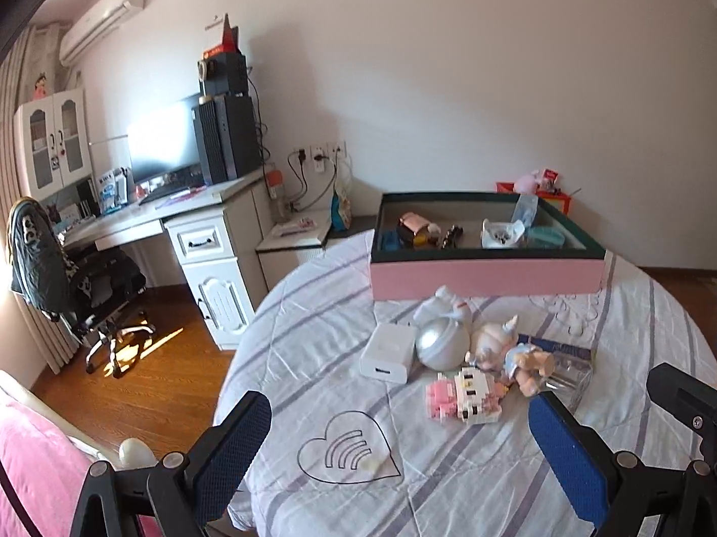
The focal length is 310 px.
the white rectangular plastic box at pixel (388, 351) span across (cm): 4.2
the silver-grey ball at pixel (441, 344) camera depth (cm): 23.3
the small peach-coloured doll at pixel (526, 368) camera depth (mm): 204
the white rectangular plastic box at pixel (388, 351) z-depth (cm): 24.7
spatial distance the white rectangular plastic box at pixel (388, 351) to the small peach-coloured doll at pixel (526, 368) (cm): 10.8
